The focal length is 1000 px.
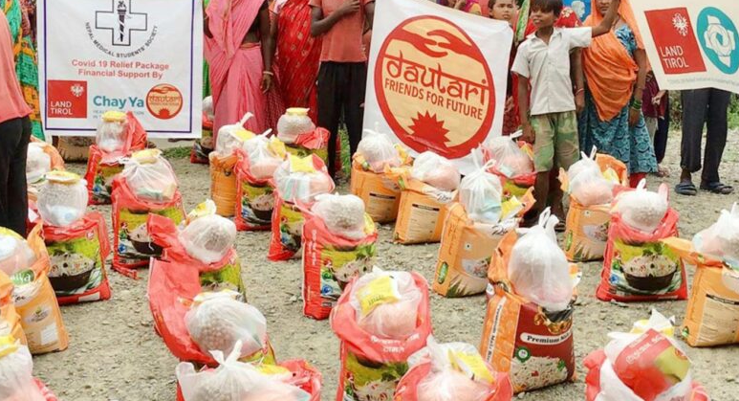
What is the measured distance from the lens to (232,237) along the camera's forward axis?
176 inches

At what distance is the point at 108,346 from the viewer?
456 cm

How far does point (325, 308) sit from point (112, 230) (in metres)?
2.14

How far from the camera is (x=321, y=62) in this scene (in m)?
7.16

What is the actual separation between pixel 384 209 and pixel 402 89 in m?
0.99

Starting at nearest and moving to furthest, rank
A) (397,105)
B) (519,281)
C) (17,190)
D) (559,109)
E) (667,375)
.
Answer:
(667,375) → (519,281) → (17,190) → (559,109) → (397,105)

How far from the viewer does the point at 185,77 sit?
741 centimetres

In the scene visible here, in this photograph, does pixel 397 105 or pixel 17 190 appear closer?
pixel 17 190

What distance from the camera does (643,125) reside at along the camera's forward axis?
6.73 metres

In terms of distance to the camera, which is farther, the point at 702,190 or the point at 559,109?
the point at 702,190

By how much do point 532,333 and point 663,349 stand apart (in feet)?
3.15

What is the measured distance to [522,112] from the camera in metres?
5.90

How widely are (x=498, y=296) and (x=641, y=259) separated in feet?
3.93

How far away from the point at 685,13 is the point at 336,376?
3383 millimetres

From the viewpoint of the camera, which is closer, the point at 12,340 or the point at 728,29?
the point at 12,340

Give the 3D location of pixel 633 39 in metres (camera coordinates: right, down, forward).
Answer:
(1.73, -1.05, 6.47)

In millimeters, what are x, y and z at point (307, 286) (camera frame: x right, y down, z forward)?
(-294, 409, 4782)

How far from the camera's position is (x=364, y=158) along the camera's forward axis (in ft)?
20.5

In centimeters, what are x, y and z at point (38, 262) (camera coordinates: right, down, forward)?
(-142, 27, 437)

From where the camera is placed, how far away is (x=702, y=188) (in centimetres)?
720

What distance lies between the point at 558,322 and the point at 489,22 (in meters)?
3.14

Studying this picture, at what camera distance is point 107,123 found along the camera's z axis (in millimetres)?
6511

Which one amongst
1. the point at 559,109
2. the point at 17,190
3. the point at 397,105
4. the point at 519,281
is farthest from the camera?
the point at 397,105
